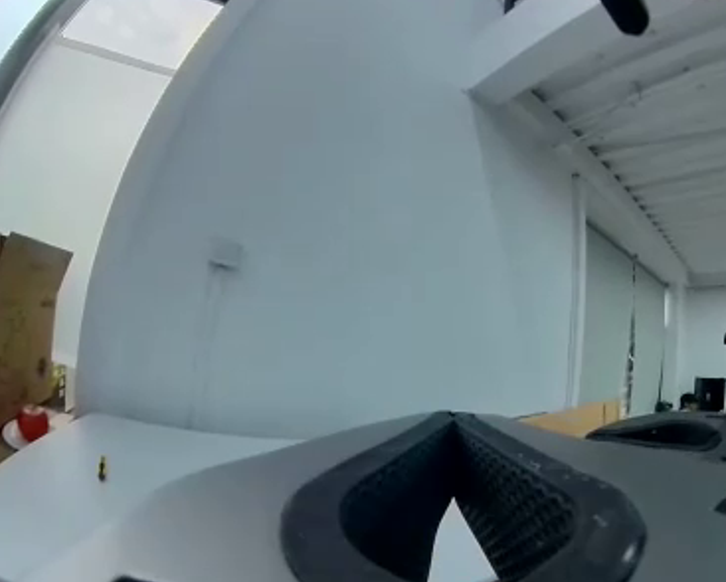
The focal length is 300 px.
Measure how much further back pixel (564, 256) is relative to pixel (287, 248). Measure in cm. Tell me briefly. Roughly 62.6 centimetres farther from the camera.
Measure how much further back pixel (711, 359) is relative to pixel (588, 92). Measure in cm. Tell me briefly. Roughly 119.6 centimetres farther from the camera.
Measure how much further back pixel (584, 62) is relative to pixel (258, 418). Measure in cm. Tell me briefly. Roughly 14.9 centimetres farther from the camera.
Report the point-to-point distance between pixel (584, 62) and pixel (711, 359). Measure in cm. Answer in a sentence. My estimate is 462.5 centimetres.
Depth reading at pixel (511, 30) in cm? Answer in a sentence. I'd say 108.3 centimetres.
